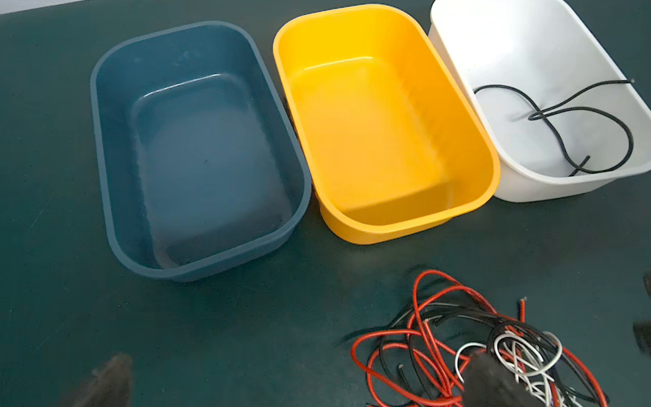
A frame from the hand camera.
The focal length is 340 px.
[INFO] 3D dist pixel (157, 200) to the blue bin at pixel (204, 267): 4.8 in
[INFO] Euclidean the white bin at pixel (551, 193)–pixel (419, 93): 6.1 in
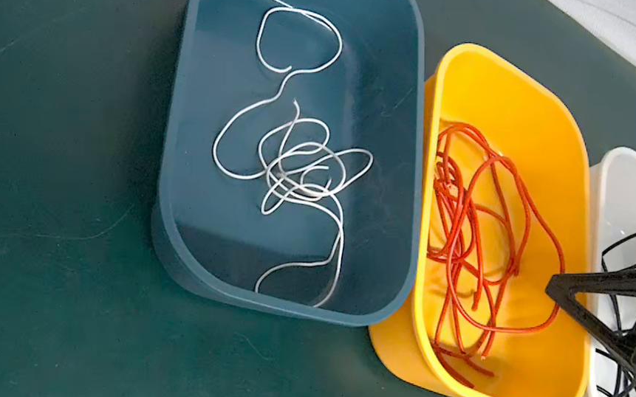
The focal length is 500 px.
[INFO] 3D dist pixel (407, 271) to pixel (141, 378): 6.6 in
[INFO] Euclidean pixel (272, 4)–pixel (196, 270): 8.9 in
